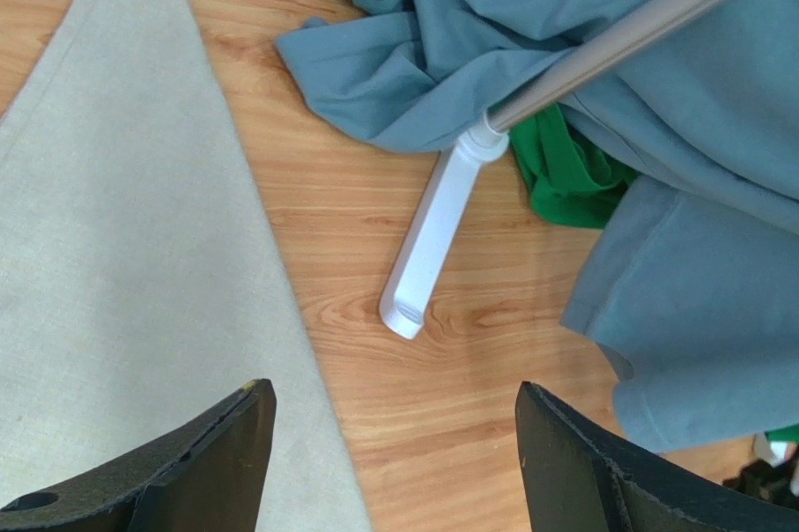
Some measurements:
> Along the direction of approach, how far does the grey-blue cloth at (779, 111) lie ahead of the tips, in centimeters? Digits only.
19.6
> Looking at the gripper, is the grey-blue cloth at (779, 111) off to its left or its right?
right
